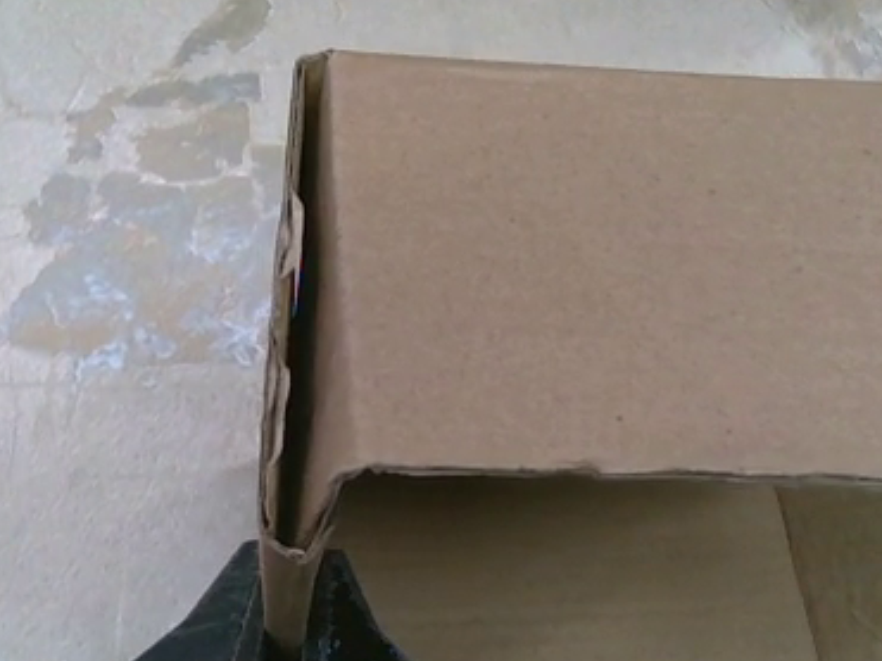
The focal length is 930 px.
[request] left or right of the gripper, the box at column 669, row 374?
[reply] Right for the box at column 669, row 374.
